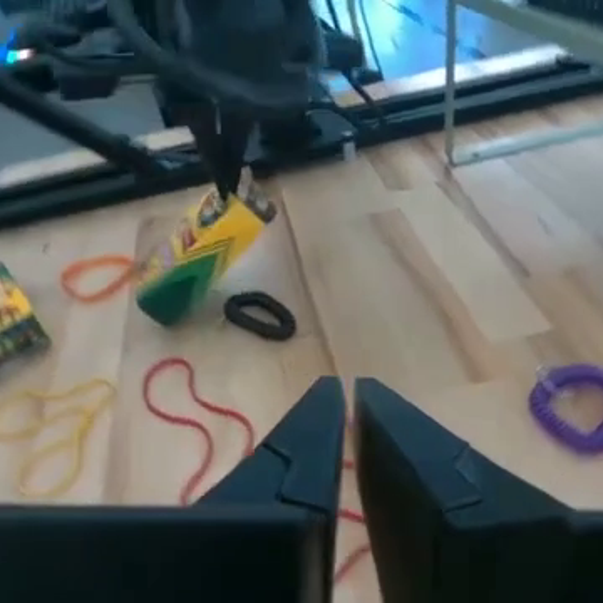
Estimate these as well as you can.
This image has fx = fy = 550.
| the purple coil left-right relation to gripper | right |
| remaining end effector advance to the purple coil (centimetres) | 16.1 |
